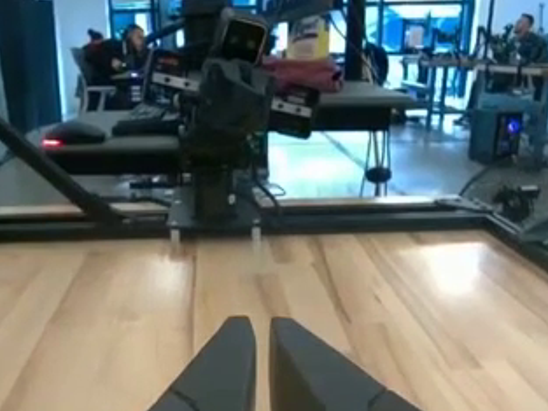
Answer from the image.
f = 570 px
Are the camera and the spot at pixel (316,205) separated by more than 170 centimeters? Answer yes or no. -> no
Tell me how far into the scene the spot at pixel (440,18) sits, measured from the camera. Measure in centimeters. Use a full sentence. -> The distance from the camera to the spot at pixel (440,18) is 510.8 centimeters.
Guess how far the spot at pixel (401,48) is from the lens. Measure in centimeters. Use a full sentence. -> The spot at pixel (401,48) sits 516.7 centimeters from the camera.
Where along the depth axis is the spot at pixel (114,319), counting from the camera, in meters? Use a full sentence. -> Measured from the camera, the spot at pixel (114,319) is 0.522 meters away.
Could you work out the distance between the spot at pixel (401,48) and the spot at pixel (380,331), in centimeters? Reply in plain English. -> Straight-line distance, the spot at pixel (401,48) to the spot at pixel (380,331): 497.9 centimeters.
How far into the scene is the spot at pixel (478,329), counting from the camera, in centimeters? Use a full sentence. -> The camera is separated from the spot at pixel (478,329) by 52.3 centimeters.
